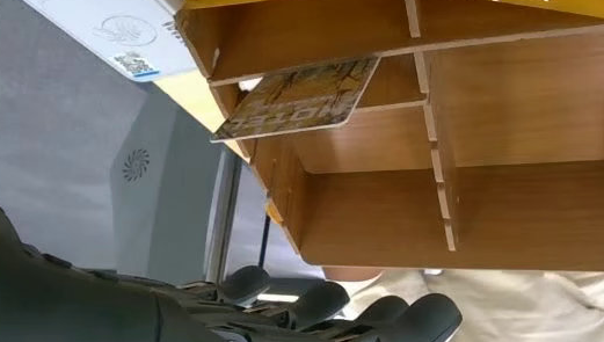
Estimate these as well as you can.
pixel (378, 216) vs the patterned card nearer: the patterned card
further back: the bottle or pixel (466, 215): not in the image
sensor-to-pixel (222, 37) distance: 249 millimetres
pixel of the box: (536, 199)
